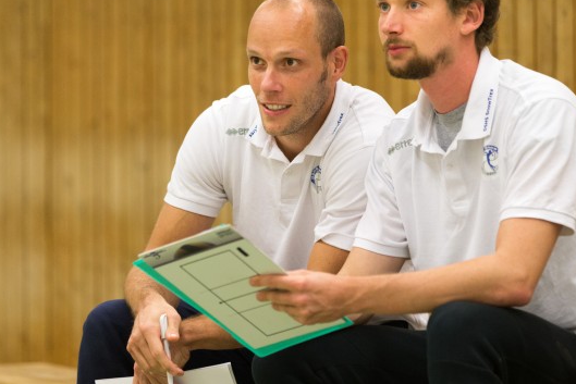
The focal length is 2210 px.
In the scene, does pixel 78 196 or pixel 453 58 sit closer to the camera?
pixel 453 58

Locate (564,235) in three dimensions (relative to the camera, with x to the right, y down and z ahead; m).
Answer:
(0.54, 0.08, 4.28)

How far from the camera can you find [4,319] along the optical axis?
11.5 metres

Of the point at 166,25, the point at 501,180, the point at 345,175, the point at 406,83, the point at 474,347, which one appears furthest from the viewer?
the point at 166,25

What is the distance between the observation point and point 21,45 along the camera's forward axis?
37.1ft

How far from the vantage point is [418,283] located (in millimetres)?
4026

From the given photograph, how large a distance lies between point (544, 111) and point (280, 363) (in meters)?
0.72

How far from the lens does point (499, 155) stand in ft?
14.5

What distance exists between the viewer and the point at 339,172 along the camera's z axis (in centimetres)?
528

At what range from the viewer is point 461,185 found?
4563 mm

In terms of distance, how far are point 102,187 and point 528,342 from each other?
6.93 metres

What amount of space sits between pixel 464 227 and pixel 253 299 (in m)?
0.61

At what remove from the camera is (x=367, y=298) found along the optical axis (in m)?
4.06

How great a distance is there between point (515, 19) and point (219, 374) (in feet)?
10.9

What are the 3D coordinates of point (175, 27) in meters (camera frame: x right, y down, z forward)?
(-0.51, -0.75, 10.06)

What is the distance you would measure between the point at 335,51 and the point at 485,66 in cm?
87

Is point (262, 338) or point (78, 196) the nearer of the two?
point (262, 338)

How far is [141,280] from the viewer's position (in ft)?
18.0

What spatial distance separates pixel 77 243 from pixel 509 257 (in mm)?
7019

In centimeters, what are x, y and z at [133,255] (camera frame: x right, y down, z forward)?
(-72, 30, 1033)

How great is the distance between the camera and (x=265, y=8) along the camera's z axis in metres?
5.33

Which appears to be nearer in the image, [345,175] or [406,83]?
[345,175]

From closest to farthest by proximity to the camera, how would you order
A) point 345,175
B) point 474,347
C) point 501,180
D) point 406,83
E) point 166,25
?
point 474,347
point 501,180
point 345,175
point 406,83
point 166,25
